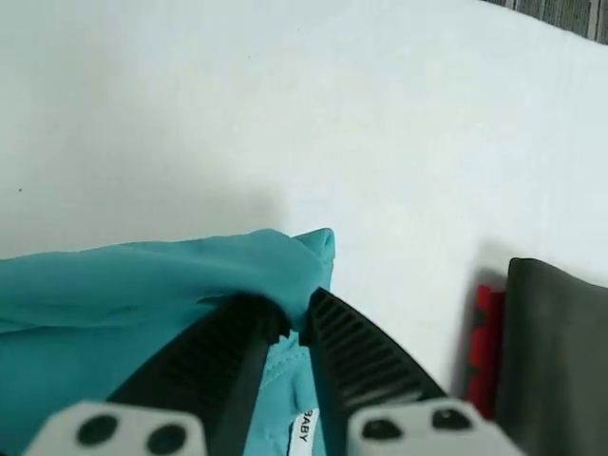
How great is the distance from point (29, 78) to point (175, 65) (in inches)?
2.57

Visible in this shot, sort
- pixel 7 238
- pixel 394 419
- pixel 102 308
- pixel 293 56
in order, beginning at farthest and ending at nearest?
pixel 293 56 > pixel 7 238 > pixel 102 308 > pixel 394 419

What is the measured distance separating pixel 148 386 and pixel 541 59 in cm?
24.5

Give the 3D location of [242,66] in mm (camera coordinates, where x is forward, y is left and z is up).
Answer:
(210, 35, 79)

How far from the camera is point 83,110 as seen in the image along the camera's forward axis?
19.6 centimetres

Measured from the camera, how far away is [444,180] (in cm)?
20.9

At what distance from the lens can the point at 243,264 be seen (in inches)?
5.38

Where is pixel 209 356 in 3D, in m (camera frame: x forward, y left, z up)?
(0.099, 0.024, -0.030)

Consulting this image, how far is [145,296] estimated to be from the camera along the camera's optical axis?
141 mm

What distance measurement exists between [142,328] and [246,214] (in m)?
0.069

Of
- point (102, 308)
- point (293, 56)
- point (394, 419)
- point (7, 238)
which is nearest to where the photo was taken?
point (394, 419)

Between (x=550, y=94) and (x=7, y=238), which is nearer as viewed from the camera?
(x=7, y=238)

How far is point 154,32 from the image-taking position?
209 millimetres

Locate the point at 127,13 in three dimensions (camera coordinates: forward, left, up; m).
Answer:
(0.209, 0.091, 0.104)

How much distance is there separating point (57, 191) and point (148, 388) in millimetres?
136

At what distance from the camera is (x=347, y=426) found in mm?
77

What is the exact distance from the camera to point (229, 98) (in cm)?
20.6

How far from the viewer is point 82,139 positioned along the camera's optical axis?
7.61 inches

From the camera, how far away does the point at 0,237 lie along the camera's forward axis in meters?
0.181

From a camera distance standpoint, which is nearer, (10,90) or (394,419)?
(394,419)

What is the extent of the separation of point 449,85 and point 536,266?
10.0cm

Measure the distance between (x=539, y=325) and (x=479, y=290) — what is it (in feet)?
0.099

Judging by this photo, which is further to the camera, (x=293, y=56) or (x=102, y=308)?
(x=293, y=56)
